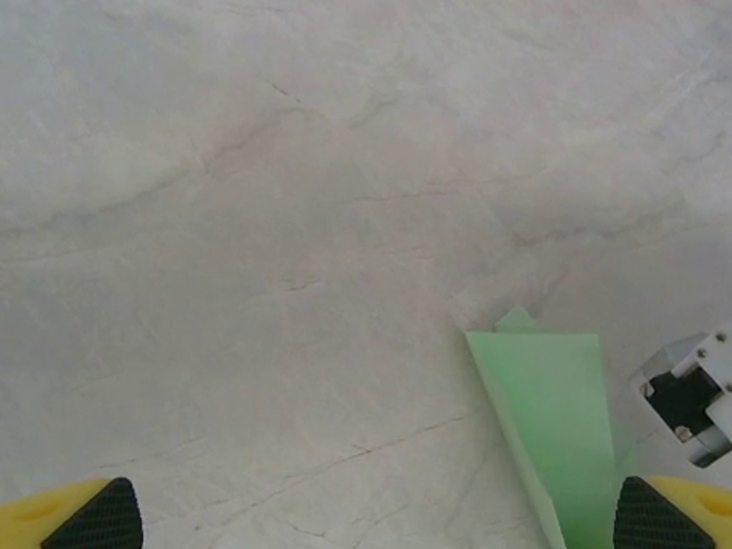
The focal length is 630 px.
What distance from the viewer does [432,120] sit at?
368mm

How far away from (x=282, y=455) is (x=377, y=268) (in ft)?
0.34

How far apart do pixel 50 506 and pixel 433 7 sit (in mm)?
400

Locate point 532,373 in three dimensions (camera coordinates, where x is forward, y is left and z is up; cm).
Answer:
(29.7, -7.9, -4.7)

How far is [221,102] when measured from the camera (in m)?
0.32

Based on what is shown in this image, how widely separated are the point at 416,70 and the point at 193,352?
222 millimetres

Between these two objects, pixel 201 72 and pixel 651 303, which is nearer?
pixel 201 72

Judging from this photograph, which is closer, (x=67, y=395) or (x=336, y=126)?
(x=67, y=395)

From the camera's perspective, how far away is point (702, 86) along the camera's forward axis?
492 millimetres

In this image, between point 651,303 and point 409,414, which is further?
point 651,303

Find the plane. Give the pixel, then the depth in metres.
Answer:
(556, 417), 0.291 metres

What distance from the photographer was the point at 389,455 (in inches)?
10.82

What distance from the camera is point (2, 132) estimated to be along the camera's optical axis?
0.27m

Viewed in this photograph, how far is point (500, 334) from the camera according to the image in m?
0.31

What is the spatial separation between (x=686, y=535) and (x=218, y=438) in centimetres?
20.7

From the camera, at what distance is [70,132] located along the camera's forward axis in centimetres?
28.4

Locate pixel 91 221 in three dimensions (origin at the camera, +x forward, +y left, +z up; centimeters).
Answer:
(27.0, 11.9, 2.3)

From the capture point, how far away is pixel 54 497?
0.08 metres
